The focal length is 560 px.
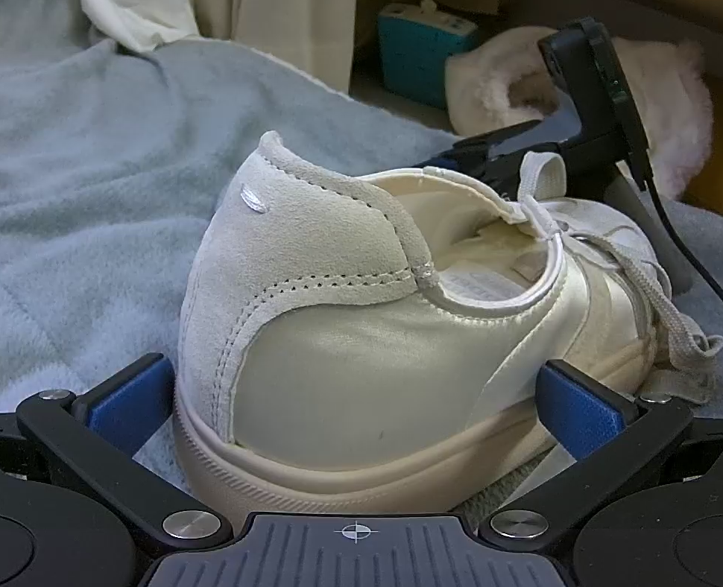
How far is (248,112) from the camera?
38.9cm

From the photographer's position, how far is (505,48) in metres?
0.64

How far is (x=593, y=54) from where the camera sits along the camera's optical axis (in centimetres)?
26.2

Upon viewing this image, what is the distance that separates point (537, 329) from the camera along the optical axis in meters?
0.14

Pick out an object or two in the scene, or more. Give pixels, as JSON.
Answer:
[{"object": "cable", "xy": [698, 264]}]

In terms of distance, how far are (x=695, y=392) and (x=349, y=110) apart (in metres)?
0.36

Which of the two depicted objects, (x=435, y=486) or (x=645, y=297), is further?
(x=645, y=297)

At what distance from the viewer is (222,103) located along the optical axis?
0.39 meters

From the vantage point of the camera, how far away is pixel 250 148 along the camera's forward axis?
1.132 ft

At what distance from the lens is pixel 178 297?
0.20 metres

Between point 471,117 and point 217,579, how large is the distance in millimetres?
662

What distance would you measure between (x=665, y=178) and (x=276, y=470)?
613 mm

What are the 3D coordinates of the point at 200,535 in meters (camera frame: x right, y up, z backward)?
(-0.020, -0.031, -0.064)

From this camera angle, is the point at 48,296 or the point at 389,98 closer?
the point at 48,296

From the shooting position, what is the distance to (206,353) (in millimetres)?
119

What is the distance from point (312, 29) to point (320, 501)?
1.858 feet

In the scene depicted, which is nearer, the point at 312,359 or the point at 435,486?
the point at 312,359

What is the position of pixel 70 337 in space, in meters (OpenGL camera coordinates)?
(-0.097, -0.017, -0.170)
